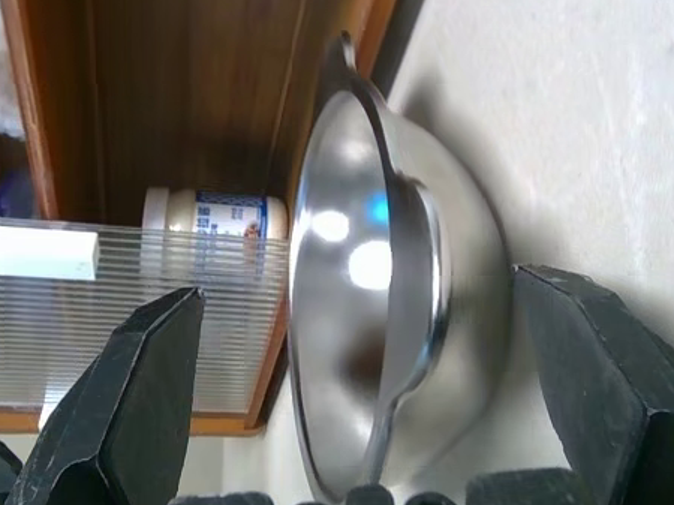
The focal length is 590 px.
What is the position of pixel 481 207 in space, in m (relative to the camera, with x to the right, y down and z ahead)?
(0.035, -0.011, 0.146)

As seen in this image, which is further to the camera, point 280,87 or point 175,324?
point 280,87

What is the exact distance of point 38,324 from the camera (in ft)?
1.235

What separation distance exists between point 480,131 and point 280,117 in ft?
1.097

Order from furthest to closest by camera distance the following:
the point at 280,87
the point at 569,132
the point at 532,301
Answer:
1. the point at 280,87
2. the point at 569,132
3. the point at 532,301

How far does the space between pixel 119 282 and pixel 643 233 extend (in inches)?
12.46

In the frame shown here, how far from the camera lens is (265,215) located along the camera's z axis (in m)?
0.412

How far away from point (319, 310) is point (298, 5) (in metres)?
0.252

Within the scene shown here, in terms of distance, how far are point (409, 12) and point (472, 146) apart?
0.100m

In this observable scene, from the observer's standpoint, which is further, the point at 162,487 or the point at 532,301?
the point at 532,301

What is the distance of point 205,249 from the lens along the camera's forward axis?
0.361 meters

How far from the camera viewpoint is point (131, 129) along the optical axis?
48.1 centimetres

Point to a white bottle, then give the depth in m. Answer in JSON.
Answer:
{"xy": [214, 210], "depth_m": 0.405}

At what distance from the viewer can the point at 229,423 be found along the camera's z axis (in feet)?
1.734

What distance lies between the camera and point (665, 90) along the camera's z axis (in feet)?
0.364

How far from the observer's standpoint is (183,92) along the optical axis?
0.462m

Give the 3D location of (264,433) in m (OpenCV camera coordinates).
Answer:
(-0.066, 0.165, 0.533)

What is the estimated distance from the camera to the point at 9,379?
422 mm
